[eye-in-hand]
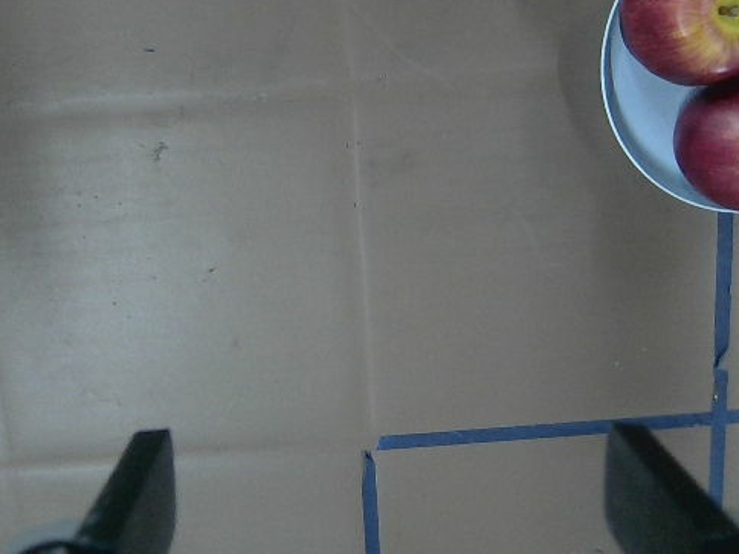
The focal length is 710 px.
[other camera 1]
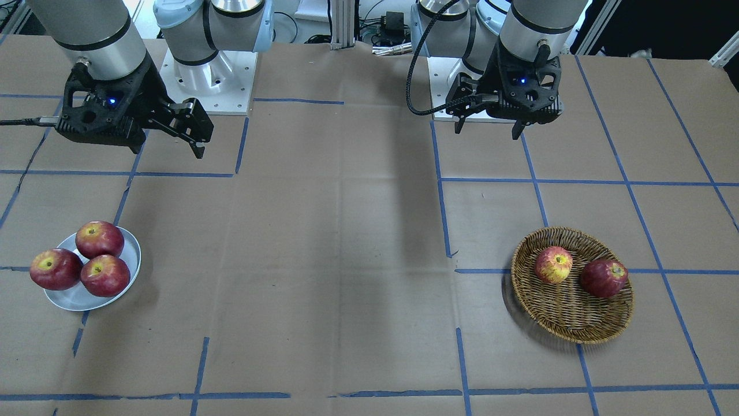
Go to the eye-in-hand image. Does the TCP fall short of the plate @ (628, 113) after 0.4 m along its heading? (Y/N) N.
